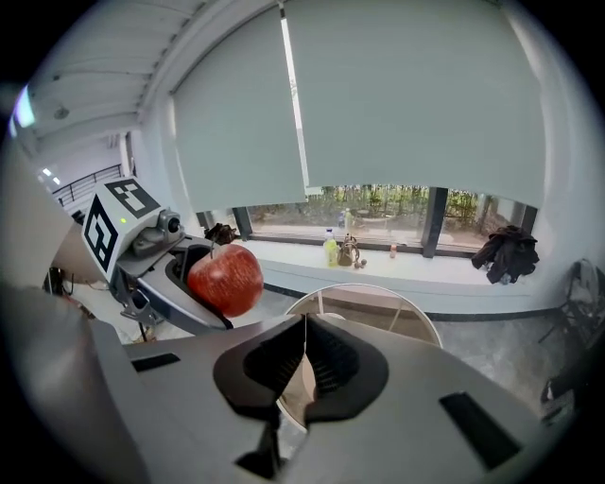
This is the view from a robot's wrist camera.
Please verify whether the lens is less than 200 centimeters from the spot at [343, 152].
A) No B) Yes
B
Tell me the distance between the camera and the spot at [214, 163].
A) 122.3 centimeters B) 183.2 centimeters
A
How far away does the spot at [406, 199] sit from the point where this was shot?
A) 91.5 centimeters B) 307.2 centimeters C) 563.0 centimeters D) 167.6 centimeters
A
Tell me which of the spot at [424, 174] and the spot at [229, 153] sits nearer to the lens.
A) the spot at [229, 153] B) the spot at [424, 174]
B
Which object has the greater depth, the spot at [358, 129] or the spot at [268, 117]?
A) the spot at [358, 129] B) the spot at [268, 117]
B
